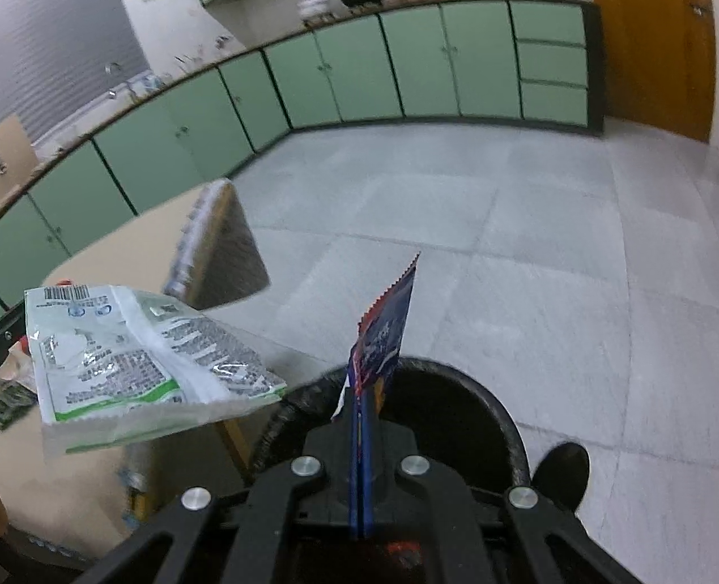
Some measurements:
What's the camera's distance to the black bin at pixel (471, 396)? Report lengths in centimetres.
39.1 cm, roughly.
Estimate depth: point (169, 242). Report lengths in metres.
That's 0.417 m.
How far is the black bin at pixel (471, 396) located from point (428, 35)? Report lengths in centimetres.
My estimate is 188.4 cm.
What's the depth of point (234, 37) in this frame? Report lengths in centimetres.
Point (234, 37) sits about 220.4 cm away.
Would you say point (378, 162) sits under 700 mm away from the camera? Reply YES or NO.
NO
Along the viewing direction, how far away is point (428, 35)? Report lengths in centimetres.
The camera is 148.0 cm from point (428, 35).
